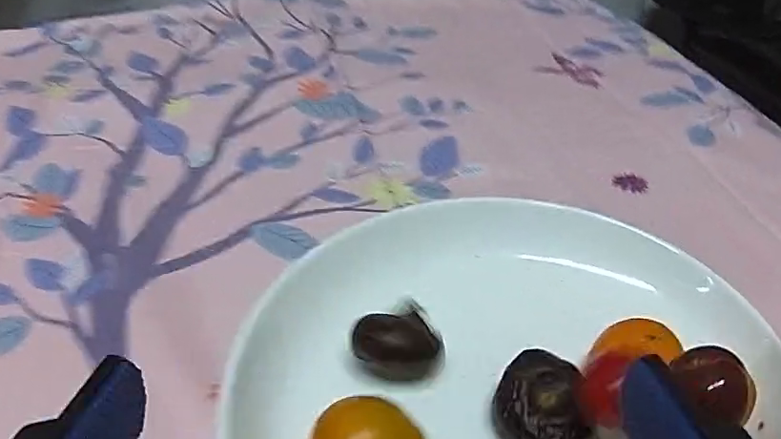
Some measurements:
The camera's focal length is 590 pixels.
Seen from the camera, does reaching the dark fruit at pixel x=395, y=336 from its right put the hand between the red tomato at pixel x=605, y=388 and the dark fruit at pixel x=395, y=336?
Yes
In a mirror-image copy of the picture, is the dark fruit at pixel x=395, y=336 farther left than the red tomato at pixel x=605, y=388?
No
